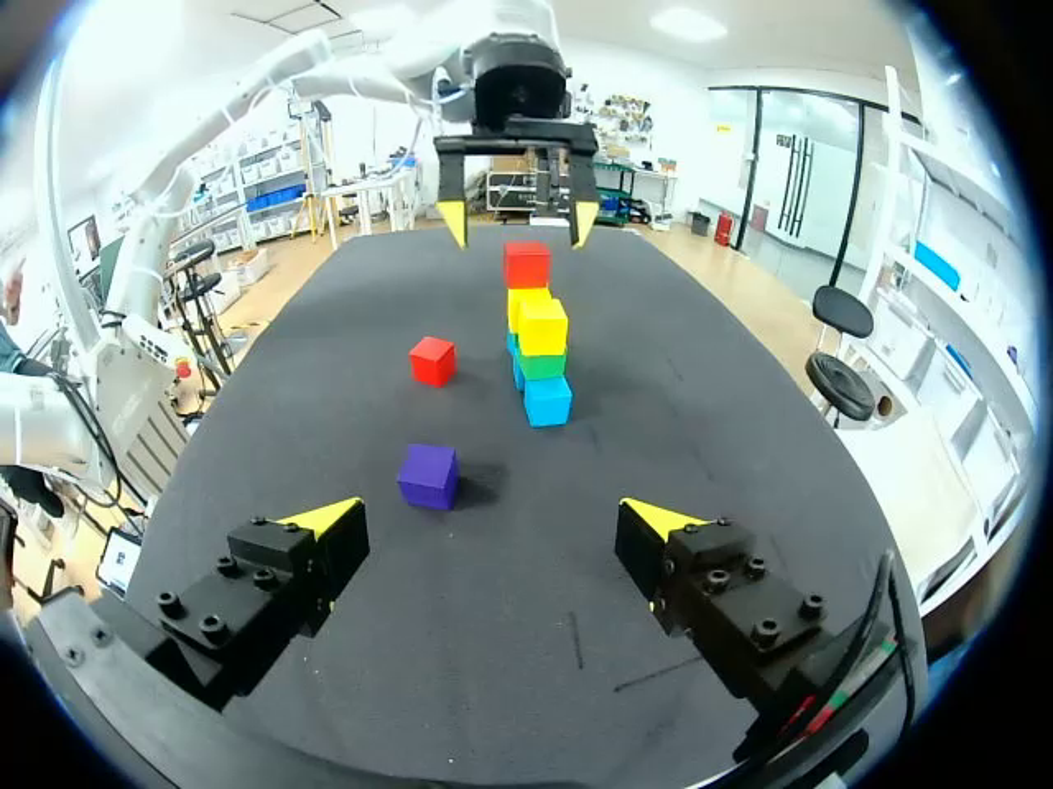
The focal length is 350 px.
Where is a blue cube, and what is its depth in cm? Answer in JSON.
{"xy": [550, 395], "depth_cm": 25.6}
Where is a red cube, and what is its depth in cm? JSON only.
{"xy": [433, 357], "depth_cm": 29.0}
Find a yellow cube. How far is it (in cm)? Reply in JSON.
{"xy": [543, 319], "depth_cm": 22.6}
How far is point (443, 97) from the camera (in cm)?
24.2
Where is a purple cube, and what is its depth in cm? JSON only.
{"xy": [430, 469], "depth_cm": 20.2}
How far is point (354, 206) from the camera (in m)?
3.13
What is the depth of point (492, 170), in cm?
328.4
